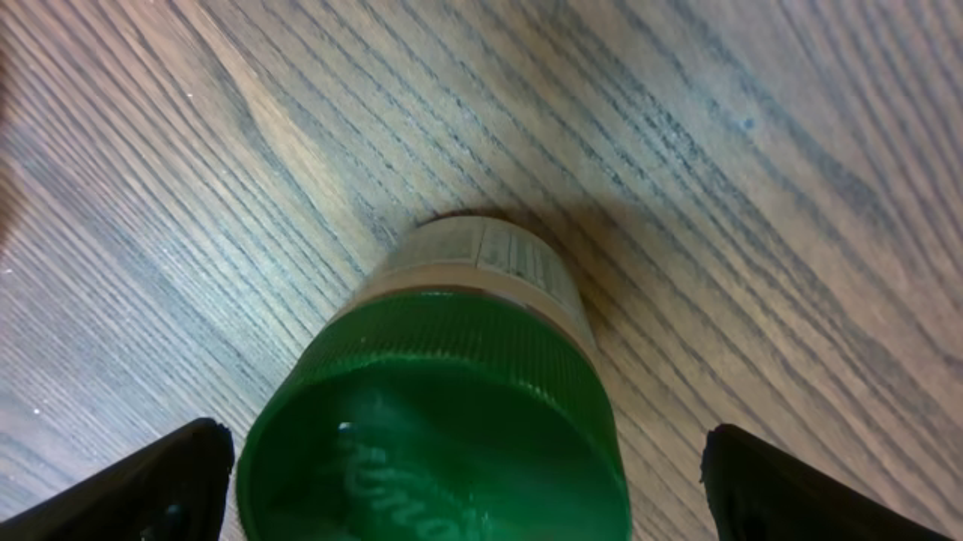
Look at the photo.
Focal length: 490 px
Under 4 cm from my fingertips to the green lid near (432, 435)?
Yes
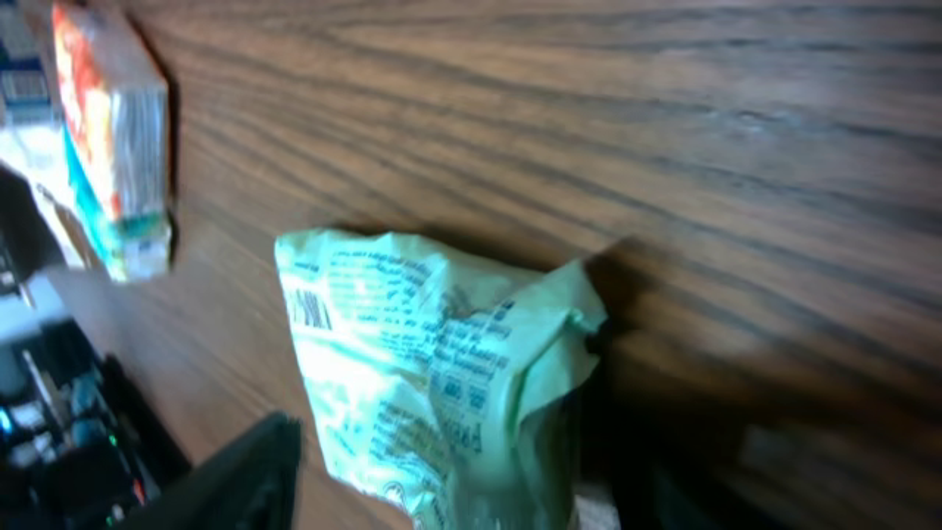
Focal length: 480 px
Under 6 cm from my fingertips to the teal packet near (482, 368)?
Yes
